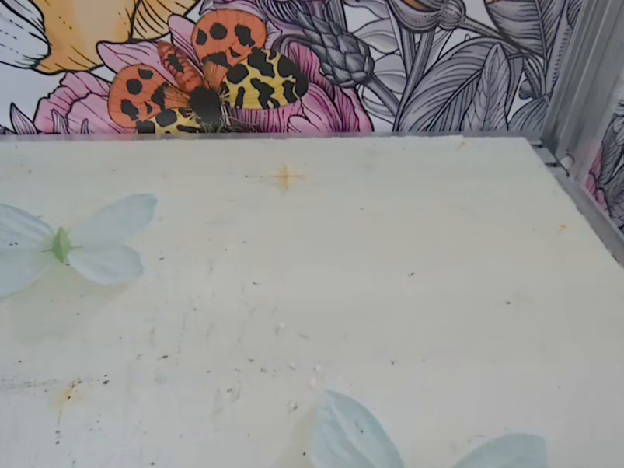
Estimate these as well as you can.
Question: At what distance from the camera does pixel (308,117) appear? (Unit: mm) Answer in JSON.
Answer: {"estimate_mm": 486}

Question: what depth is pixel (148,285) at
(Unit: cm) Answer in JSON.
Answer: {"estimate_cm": 32}

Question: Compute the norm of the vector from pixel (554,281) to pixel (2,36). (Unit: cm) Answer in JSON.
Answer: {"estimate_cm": 42}

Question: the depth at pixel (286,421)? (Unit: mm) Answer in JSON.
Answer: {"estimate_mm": 247}

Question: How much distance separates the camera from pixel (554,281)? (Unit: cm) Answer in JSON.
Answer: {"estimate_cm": 33}

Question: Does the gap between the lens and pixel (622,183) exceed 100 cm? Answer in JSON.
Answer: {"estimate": false}

